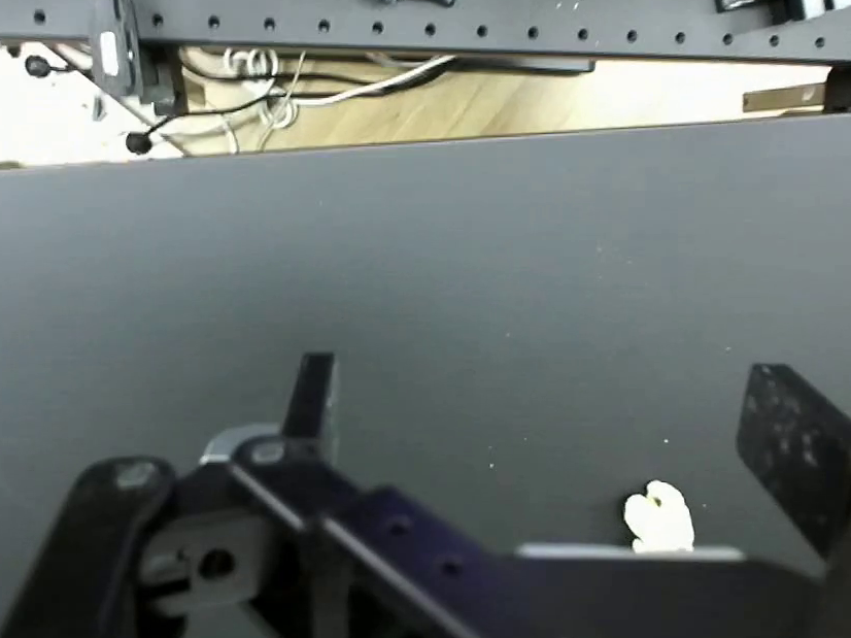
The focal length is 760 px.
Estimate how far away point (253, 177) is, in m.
0.450
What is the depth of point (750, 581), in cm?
9.2
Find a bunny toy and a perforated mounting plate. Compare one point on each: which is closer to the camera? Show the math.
Bunny toy: at (657, 518), depth ≈ 52.5 cm
Perforated mounting plate: at (511, 15), depth ≈ 44.1 cm
Depths: 44.1 < 52.5
Answer: perforated mounting plate
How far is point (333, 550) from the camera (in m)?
0.091
